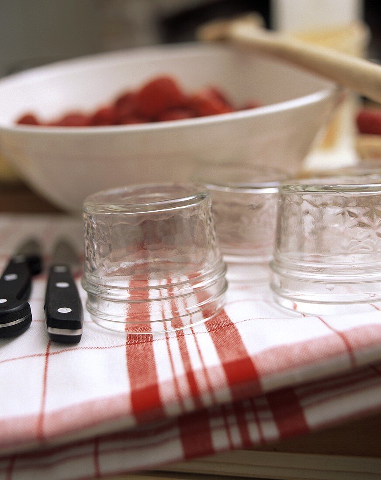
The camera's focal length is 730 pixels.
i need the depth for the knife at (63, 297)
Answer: around 39.2 centimetres
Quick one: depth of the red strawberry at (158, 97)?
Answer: around 55.9 centimetres
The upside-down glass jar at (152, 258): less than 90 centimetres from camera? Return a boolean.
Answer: true
